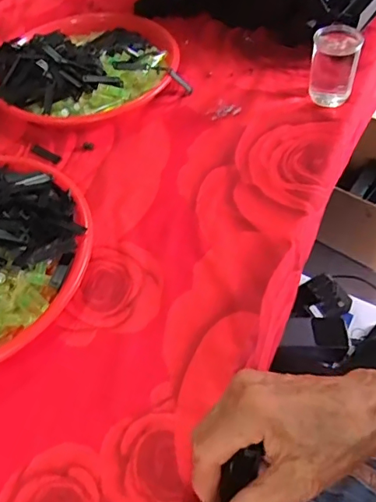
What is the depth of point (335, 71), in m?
0.576
